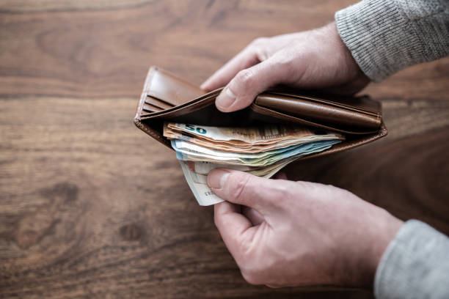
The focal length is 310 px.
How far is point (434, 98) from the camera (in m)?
0.34
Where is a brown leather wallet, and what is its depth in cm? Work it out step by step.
Location: (262, 111)
Opposite edges: (139, 102), (383, 124)
Apparent span = √((383 − 139)² + (124 − 102)²) = 245 px
Real span ≈ 18.2 cm
Distance from the camera = focal length × real span / apparent span = 310 × 18.2 / 245 = 23.0 cm
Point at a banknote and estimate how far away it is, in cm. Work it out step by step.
Location: (246, 137)
Opposite edges: (163, 134), (342, 138)
Apparent span = √((342 − 163)² + (138 − 134)²) = 179 px
Real span ≈ 13.5 cm
Distance from the camera = focal length × real span / apparent span = 310 × 13.5 / 179 = 23.4 cm
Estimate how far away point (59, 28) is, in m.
0.34
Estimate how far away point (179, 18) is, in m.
0.35
